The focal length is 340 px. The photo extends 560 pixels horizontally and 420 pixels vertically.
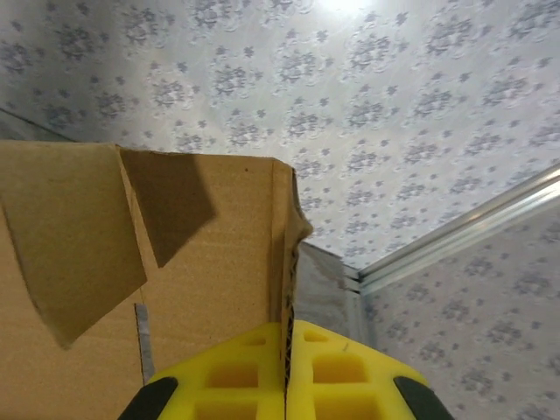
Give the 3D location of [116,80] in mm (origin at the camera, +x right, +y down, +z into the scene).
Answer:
(-213, -168, 440)

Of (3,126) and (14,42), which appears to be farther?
(3,126)

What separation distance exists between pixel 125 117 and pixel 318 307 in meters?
0.453

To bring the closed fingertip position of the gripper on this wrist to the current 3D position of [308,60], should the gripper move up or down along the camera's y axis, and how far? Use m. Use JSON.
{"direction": "up", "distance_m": 0.216}

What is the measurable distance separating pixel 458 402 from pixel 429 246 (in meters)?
0.269

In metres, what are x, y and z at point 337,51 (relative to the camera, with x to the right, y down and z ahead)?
(0.066, -0.188, 0.401)

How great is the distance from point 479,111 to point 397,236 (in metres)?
0.296

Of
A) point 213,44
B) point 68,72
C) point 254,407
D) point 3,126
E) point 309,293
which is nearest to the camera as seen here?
point 254,407

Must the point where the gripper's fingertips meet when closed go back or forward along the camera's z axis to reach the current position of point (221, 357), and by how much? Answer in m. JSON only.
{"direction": "back", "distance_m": 0.021}

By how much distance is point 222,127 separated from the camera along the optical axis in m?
0.491

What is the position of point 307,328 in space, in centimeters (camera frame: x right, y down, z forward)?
(0.7, 3.0, 8.6)

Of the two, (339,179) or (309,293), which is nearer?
(339,179)

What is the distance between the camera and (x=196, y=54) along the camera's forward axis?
40.9cm

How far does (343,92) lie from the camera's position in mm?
443

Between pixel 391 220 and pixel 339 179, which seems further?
pixel 391 220

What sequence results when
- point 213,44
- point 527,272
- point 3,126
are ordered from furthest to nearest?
point 527,272 → point 3,126 → point 213,44

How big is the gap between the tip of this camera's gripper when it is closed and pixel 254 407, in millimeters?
37

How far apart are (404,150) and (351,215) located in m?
0.171

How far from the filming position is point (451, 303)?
613mm

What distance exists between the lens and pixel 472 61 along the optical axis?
1.324 feet

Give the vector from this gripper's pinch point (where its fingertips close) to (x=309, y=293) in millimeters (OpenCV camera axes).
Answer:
(51, 120, 546)

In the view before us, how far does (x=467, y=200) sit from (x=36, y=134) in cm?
69.4

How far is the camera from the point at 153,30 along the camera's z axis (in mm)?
388

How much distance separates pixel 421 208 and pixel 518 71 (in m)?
0.266

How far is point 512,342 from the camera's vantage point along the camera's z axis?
0.506 meters

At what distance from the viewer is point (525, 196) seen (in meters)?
0.550

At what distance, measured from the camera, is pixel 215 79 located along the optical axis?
0.434 meters
